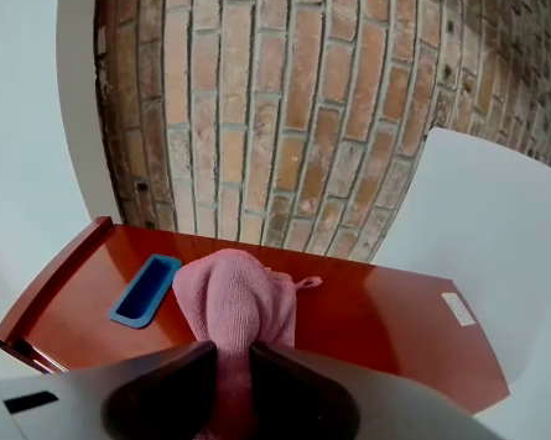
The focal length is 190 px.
Q: I want to know how far the blue recessed handle seen at (145, 291) is from the surface at (173, 265). Reply in plain English.
A: Going straight from the blue recessed handle seen at (145, 291) to the surface at (173, 265) covers 3.6 cm.
Q: From the camera, how far is the blue recessed handle seen at (145, 291)? Reply in plain English.
A: The blue recessed handle seen at (145, 291) lies at roughly 12.9 cm from the camera.
Q: what depth is the cloth seen at (234, 293) at
Reply in plain English.
A: From the lens, the cloth seen at (234, 293) is about 9.4 cm away.
Q: Depth check: is the surface at (125, 336) in front of the surface at (88, 203) from the camera's point of view?
A: yes
Q: Depth reading at the surface at (173, 265)? Reply in plain English.
A: The picture puts the surface at (173, 265) at a depth of 15.4 cm.
Q: How far is the surface at (229, 317) from where the picture was taken? Reply in plain English.
A: From where the picture was taken, the surface at (229, 317) is about 8.8 cm away.
Q: closest to cam between the surface at (332, 258) and the surface at (203, 270)? Reply in plain English.
A: Comparing the surface at (332, 258) and the surface at (203, 270), the smaller distance from the camera belongs to the surface at (203, 270).
Q: I want to know how far the surface at (328, 205) is from the camera. Reply in plain English.
A: In camera coordinates, the surface at (328, 205) has a depth of 43.6 cm.
